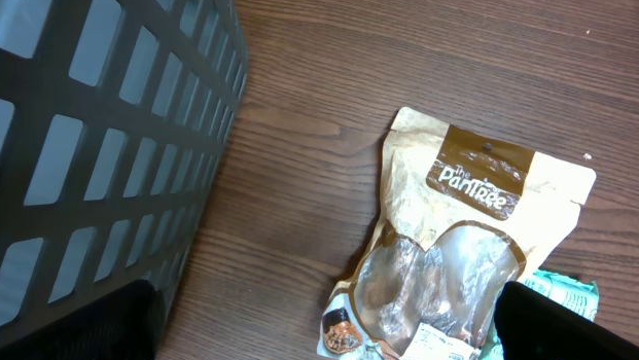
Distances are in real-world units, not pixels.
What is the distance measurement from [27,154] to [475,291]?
28.3cm

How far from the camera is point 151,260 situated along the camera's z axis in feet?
0.698

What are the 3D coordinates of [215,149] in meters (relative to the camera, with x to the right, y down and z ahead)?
(-0.085, -0.025, 0.273)

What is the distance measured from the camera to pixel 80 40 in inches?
4.03

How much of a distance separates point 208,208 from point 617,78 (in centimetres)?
38.5

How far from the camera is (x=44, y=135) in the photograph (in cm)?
10.1

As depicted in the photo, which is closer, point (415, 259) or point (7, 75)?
point (7, 75)

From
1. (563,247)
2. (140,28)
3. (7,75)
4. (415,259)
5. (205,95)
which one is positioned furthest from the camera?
(563,247)

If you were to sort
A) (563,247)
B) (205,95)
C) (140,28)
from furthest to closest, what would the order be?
(563,247), (205,95), (140,28)

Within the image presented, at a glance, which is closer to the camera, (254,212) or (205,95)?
(205,95)

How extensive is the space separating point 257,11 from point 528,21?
9.73 inches

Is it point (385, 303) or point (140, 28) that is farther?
point (385, 303)

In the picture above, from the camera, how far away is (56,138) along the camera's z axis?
105mm

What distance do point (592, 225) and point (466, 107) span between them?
15.1 cm

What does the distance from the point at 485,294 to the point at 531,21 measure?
0.805 feet

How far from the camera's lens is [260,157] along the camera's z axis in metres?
0.305

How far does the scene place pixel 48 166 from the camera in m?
0.106

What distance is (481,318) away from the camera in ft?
0.868

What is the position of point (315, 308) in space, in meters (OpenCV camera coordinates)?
(-0.004, 0.115, 0.299)

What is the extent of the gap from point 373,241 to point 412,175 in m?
0.064

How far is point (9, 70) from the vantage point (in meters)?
0.084

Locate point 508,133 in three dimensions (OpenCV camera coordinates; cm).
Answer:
(16.9, -4.2, 29.8)

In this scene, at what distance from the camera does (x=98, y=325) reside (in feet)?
0.230
